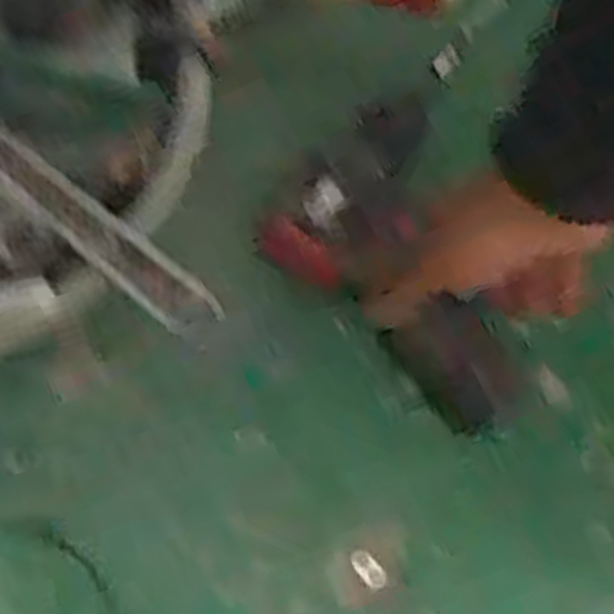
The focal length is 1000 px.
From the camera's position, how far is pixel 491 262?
533 mm

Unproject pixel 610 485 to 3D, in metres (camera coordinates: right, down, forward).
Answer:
(0.194, 0.112, 0.664)

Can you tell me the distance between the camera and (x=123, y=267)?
561mm

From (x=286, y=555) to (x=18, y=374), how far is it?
202mm

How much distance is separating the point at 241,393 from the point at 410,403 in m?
0.111

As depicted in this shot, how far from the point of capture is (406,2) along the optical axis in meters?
0.632

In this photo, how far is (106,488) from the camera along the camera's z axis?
0.644m

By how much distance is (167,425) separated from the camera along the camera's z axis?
2.128ft

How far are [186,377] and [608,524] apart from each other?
0.929ft

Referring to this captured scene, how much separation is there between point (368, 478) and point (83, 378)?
0.193 meters

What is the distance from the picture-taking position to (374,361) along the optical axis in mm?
661

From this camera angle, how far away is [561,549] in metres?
0.657

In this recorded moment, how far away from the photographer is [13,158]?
56.5 centimetres

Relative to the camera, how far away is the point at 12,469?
63.3 cm

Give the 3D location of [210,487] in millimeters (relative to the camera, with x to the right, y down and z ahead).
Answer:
(-61, 112, 650)

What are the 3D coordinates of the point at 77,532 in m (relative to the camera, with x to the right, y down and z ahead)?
(-0.143, 0.138, 0.638)

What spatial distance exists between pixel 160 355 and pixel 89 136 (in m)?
0.147
